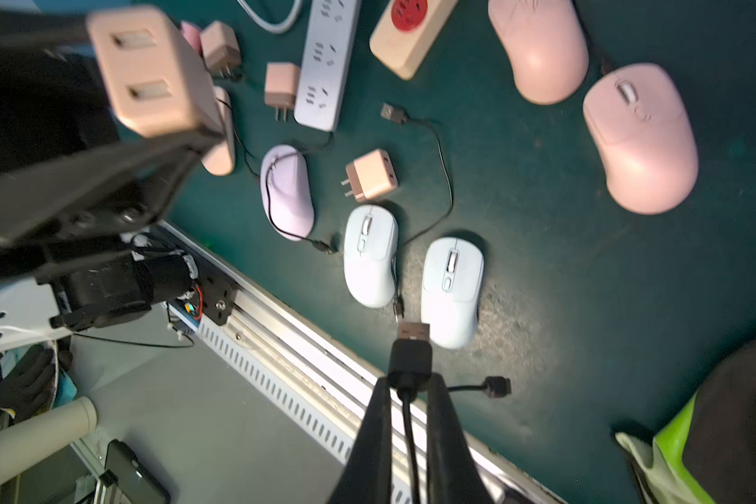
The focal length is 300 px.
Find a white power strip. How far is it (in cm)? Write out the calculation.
Position in the image: (320, 87)
Opposite edges: (305, 45), (350, 53)
Size in the image = sqrt((350 - 305)**2 + (53 - 45)**2) = 46 px
True size ~ 5.1 cm
Distance = focal length * true size / size in the image = 300 * 5.1 / 46 = 33.3 cm
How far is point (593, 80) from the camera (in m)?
0.263
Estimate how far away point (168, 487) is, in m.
0.544
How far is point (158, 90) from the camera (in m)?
0.102
